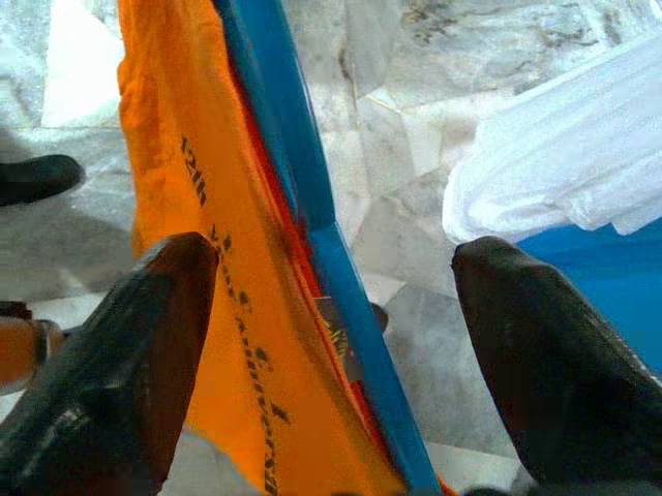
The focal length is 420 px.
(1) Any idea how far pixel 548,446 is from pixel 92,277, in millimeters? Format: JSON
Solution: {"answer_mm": 769}
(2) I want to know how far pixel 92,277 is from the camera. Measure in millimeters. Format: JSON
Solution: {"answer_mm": 699}
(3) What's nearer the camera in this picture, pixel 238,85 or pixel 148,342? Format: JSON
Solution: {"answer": "pixel 148,342"}
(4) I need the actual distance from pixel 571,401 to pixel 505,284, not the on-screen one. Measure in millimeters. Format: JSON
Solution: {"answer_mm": 22}
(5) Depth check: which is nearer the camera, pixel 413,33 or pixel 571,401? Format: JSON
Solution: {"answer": "pixel 571,401"}
